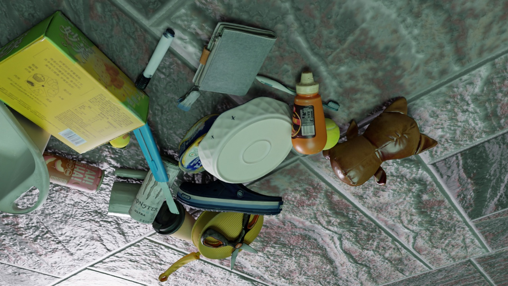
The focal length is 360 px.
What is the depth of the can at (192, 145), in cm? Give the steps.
Edges: (206, 115), (191, 173)
Physical size across the view ≈ 12.2 cm
Apparent size = √((206 - 191)² + (173 - 115)²) = 60 px
Distance from the camera = focal length · physical size / apparent size = 360 · 12.2 / 60 = 73.2 cm
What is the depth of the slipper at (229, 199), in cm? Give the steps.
Edges: (178, 191), (283, 202)
Physical size across the view ≈ 24.2 cm
Apparent size = √((283 - 178)² + (202 - 191)²) = 106 px
Distance from the camera = focal length · physical size / apparent size = 360 · 24.2 / 106 = 82.2 cm
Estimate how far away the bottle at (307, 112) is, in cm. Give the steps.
Edges: (309, 70), (309, 154)
Physical size across the view ≈ 15.3 cm
Apparent size = 154 - 70 = 84 px
Distance from the camera = focal length · physical size / apparent size = 360 · 15.3 / 84 = 65.6 cm
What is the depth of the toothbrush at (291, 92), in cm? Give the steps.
Edges: (255, 77), (339, 107)
Physical size across the view ≈ 16.6 cm
Apparent size = √((339 - 255)² + (107 - 77)²) = 89 px
Distance from the camera = focal length · physical size / apparent size = 360 · 16.6 / 89 = 67.1 cm
